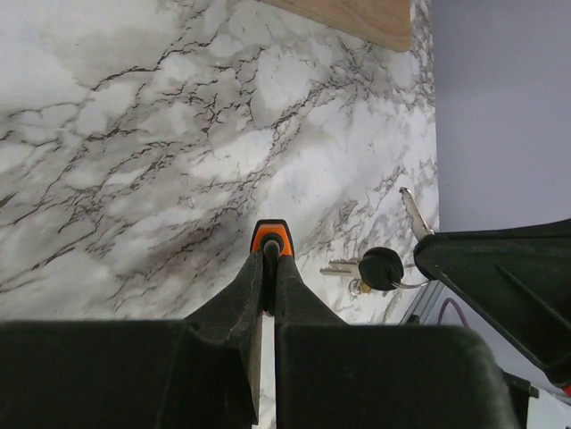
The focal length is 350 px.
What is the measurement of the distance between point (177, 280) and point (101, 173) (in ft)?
0.229

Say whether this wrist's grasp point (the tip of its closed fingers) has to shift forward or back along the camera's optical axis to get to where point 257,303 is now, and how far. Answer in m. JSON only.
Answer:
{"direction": "back", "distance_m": 0.056}

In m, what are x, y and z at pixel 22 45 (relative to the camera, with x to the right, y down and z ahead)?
(-0.100, -0.066, 0.131)

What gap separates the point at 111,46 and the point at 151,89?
25mm

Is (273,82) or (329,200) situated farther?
(329,200)

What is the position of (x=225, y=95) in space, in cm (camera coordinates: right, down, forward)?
(-3.8, -7.5, 21.1)

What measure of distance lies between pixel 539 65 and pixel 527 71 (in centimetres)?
1.4

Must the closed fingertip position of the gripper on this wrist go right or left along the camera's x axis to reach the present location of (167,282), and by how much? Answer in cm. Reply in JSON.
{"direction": "left", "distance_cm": 5.9}

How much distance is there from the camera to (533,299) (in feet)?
0.548

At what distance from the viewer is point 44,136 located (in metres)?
0.138

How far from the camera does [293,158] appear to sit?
26.9cm

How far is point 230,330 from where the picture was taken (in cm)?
7.2

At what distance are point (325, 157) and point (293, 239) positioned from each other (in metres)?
0.080

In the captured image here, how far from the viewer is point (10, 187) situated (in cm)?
13.1

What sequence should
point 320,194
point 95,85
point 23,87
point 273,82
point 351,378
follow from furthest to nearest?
point 320,194 > point 273,82 > point 95,85 > point 23,87 > point 351,378

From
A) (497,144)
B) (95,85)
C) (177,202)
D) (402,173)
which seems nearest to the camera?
(95,85)

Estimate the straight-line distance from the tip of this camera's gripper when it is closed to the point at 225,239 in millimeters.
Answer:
78

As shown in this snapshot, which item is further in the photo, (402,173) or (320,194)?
(402,173)

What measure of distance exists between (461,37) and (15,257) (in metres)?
0.622

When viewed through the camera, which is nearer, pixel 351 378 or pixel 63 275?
pixel 351 378

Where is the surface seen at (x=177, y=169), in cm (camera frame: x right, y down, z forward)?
(-6.0, -2.7, 18.9)

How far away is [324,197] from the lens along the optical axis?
0.309 meters

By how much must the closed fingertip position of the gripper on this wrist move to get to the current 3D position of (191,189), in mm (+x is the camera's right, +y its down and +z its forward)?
(-48, -35, 48)

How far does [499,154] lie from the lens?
0.565 metres

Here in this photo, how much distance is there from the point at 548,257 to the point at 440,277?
0.048m

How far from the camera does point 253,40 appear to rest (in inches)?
8.95

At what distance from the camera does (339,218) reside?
333 mm
